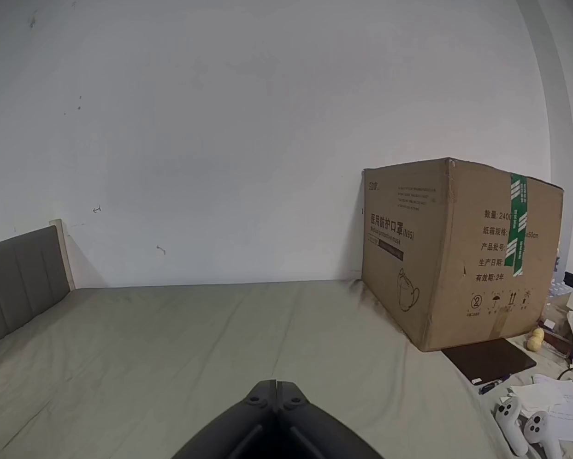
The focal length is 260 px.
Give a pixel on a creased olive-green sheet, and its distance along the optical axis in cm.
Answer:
(167, 349), 60.6 cm

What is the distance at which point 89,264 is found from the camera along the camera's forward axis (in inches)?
43.37

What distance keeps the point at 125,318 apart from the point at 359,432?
0.823 meters

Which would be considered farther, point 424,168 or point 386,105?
point 386,105

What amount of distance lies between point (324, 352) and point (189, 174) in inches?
35.02

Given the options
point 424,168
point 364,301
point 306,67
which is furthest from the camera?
point 306,67

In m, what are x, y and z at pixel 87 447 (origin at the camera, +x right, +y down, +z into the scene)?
(-0.358, 0.369, 0.257)

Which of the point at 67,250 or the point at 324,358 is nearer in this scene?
the point at 324,358

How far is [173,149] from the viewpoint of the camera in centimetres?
105.8

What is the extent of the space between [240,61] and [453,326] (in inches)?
49.48

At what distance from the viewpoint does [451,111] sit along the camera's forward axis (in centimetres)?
107.3

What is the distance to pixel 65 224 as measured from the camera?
1.061 m

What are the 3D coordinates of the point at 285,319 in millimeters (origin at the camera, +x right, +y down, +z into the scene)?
(-2, 281, 791)

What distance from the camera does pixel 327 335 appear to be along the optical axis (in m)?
0.695

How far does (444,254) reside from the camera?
1.814 ft

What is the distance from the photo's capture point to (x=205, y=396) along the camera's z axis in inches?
17.44

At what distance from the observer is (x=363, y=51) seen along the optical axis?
1.023 m

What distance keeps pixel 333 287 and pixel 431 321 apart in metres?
0.519
